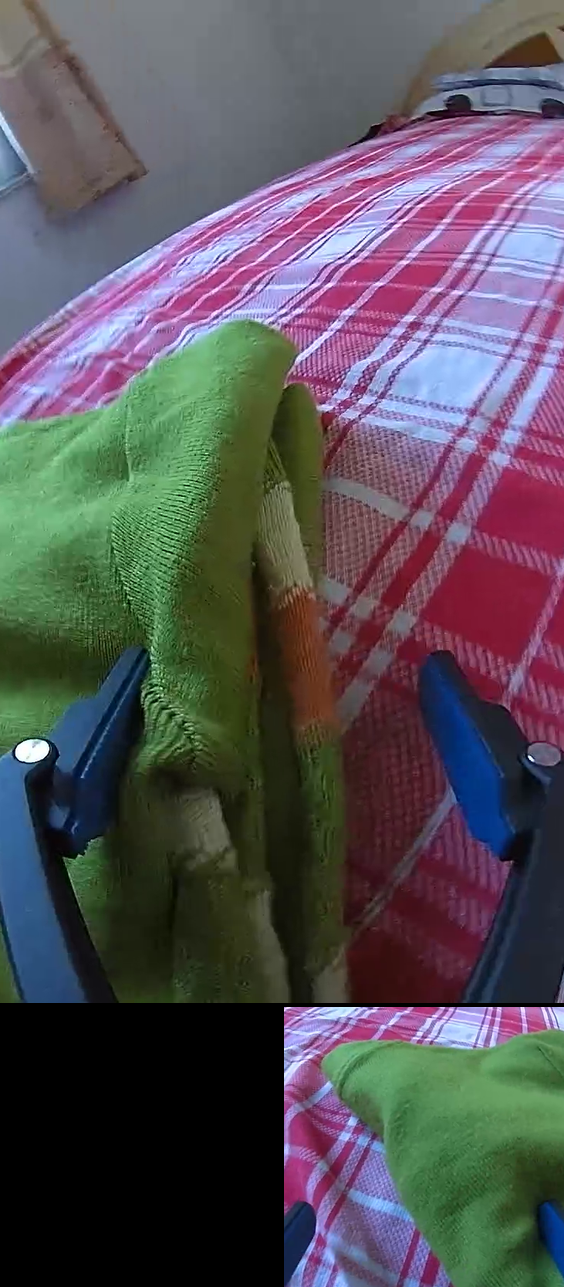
Euclidean point (459, 1019)–the small green knitted sweater at (501, 1143): 10.9 inches
farther from viewpoint point (459, 1019) vs the small green knitted sweater at (501, 1143): point (459, 1019)
larger camera distance point (299, 1261) or point (301, 1276): point (301, 1276)
dist point (483, 1014) to point (502, 1027): 1.8 inches
point (483, 1014) distance to camera: 13.5 inches
deeper object, point (323, 1104) vs point (374, 1199): point (323, 1104)
point (502, 1027) observed depth: 12.5 inches
Euclidean point (323, 1104)–point (299, 1261): 5.2 inches
